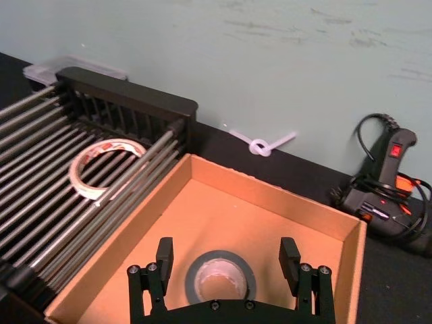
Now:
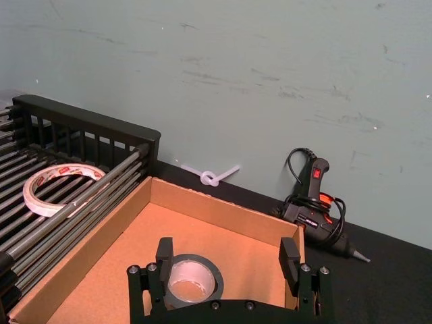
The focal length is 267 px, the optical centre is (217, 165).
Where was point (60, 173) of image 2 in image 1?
[104, 150]
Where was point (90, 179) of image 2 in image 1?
[133, 154]
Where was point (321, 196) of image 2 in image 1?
[399, 180]
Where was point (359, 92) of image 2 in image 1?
out of view
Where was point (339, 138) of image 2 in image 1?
out of view
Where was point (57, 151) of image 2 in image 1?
[102, 123]
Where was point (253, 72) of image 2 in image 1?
[313, 14]
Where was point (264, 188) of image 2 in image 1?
[325, 160]
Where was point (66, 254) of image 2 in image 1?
[98, 248]
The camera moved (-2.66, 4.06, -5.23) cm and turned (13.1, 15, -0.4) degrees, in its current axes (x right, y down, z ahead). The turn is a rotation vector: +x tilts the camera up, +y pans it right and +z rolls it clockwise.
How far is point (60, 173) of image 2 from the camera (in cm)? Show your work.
In image 1: (104, 150)
Lens distortion: small
Corrected for the turn = (104, 150) rotated by (-13.1, -15, 0.4) degrees = (6, 213)
Disparity in x = 6 - 60 = -54 px
Pixels from centre = 6 - 217 = -211 px
Depth = (focal length * move right - pixels from centre * move ahead) / disparity = (267 * (-2.66) - (-211) * (-5.23)) / (-54) = (-710.22 - 1103.53) / (-54) = -1813.75 / (-54) = 33.6 cm
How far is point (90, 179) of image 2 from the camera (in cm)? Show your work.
In image 1: (133, 154)
Lens distortion: small
Corrected for the turn = (133, 154) rotated by (-13.1, -15, 0.4) degrees = (44, 218)
Disparity in x = 44 - 90 = -46 px
Pixels from centre = 44 - 217 = -173 px
Depth = (focal length * move right - pixels from centre * move ahead) / disparity = (267 * (-2.66) - (-173) * (-5.23)) / (-46) = (-710.22 - 904.79) / (-46) = -1615.01 / (-46) = 35.1 cm
